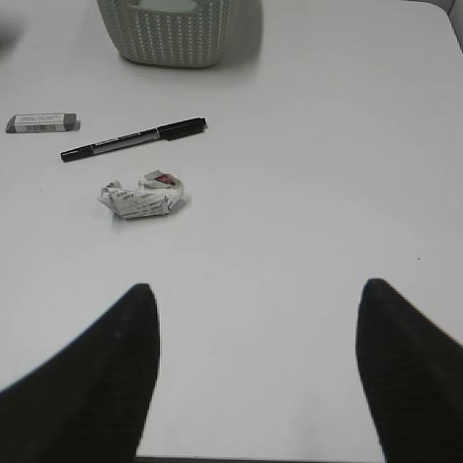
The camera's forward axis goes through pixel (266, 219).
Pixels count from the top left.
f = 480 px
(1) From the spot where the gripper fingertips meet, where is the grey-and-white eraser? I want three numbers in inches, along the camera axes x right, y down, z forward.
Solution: (-8.8, -4.5, 13.1)
